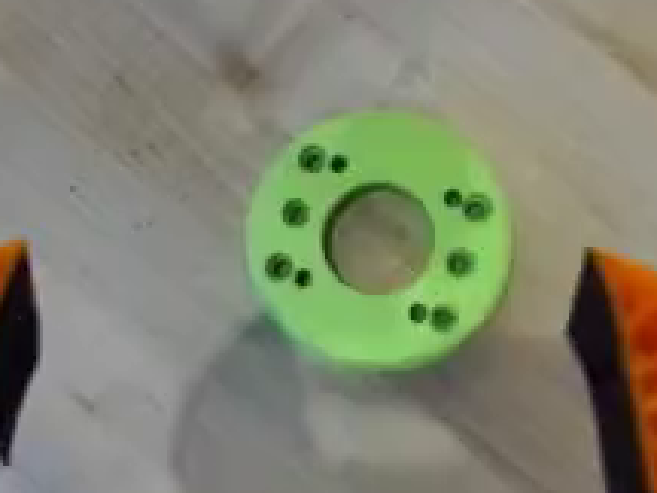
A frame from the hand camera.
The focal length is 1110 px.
Along the viewing direction, how far away is the point at <527, 491>? Round it. Reply in plain English.
It's about 15 in away.
Tell me the distance from the camera to the point at <549, 41>. Round it. Reply in plain English.
Roughly 16 in from the viewpoint.
Any idea how far the bright-green disc seen at <381, 235> is from the point at <86, 211>? Round it. Reply in plain English.
Approximately 4 in.
